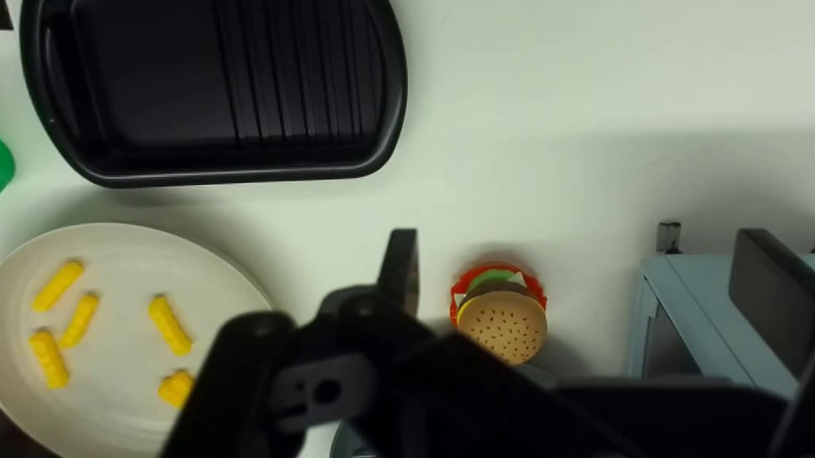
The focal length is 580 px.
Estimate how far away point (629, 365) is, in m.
0.51
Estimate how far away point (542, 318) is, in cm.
44.2
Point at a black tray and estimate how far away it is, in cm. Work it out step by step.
Location: (159, 70)
Edges: (24, 79), (405, 65)
Size in pixels = sqrt((405 - 24)**2 + (79 - 65)**2) = 381 px
True size ~ 25.6 cm
Depth = focal length * true size / size in pixels = 580 * 25.6 / 381 = 39.0 cm
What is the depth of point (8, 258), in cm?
43.7
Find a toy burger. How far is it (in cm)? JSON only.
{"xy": [503, 326], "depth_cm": 43.2}
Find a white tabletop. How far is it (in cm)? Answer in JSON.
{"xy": [552, 70], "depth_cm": 42.3}
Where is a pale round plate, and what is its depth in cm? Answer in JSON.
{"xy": [113, 395], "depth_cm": 51.5}
